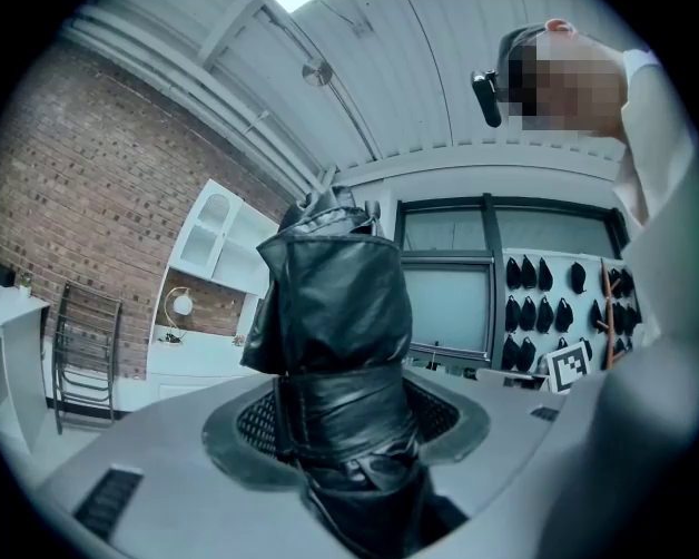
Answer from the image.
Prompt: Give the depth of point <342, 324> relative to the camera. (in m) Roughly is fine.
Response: 0.08 m

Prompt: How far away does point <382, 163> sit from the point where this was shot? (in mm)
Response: 1427 mm

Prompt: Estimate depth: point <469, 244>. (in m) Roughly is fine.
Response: 1.25 m

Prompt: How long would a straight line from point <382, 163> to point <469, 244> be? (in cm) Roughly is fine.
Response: 110 cm

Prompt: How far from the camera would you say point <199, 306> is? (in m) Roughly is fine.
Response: 1.04 m

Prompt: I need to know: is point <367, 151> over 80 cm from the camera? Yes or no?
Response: yes

